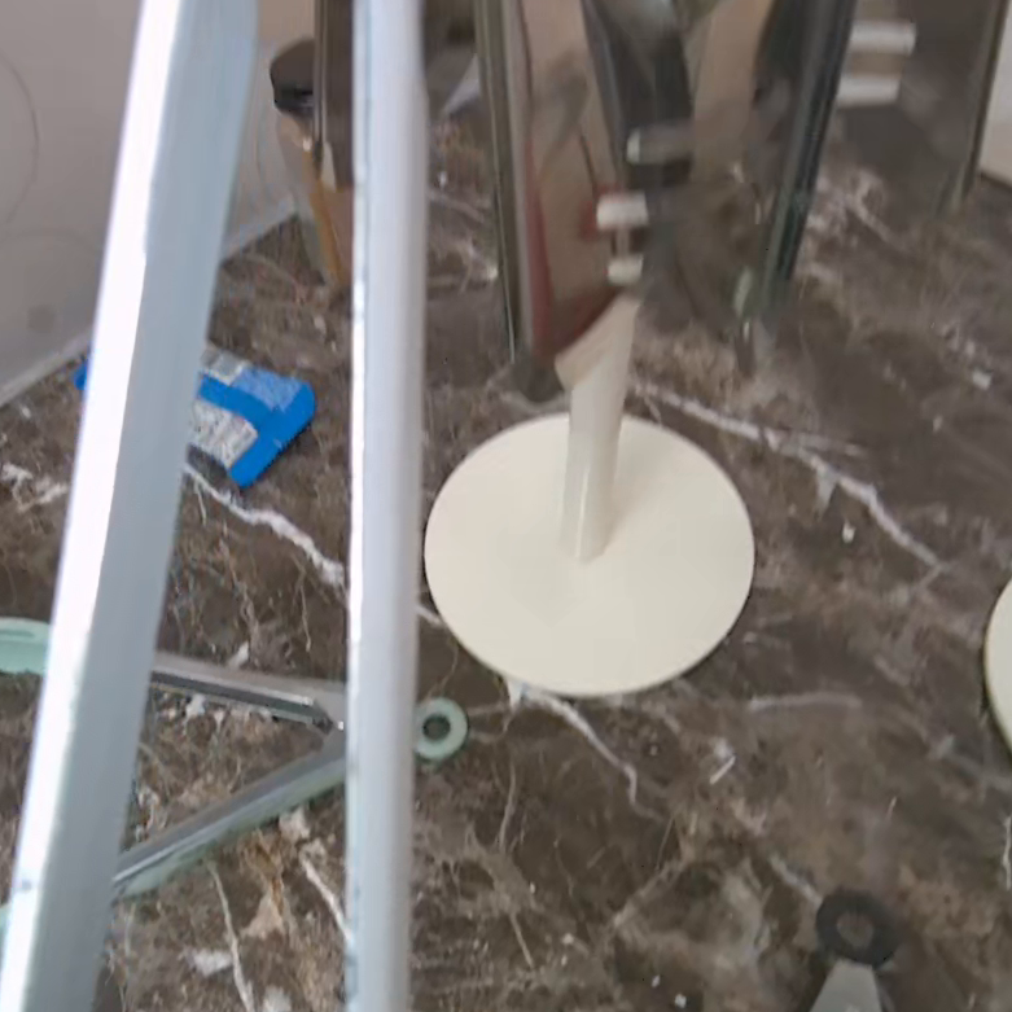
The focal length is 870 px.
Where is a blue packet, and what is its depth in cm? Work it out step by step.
Pixel: (250, 404)
Edge pixels: (224, 471), (264, 369)
Size in pixels = √((264 − 224)² + (471 − 369)²) = 110 px
Physical size ≈ 5.7 cm
Depth = focal length × physical size / size in pixels = 870 × 5.7 / 110 = 45.1 cm
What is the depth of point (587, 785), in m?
0.33
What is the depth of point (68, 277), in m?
0.55
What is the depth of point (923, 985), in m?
0.28
